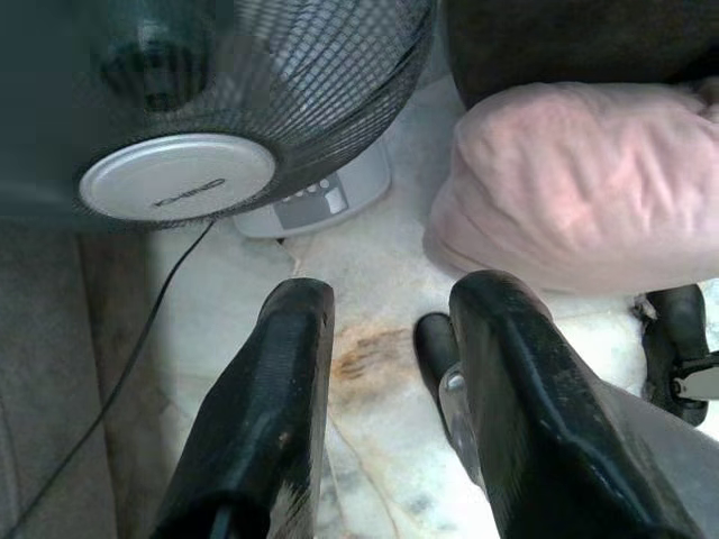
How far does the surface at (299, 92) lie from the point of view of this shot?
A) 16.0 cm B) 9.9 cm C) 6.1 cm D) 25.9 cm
D) 25.9 cm
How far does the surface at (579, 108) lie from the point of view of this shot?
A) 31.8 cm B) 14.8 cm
A) 31.8 cm
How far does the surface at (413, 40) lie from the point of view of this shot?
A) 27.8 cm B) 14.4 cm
A) 27.8 cm
